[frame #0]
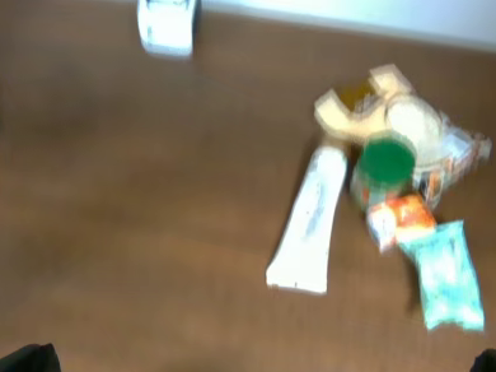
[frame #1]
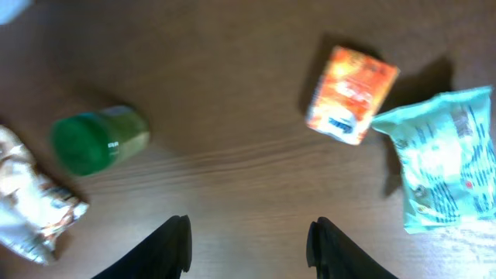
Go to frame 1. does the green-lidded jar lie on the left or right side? Left
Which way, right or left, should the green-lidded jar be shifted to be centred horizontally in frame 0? Left
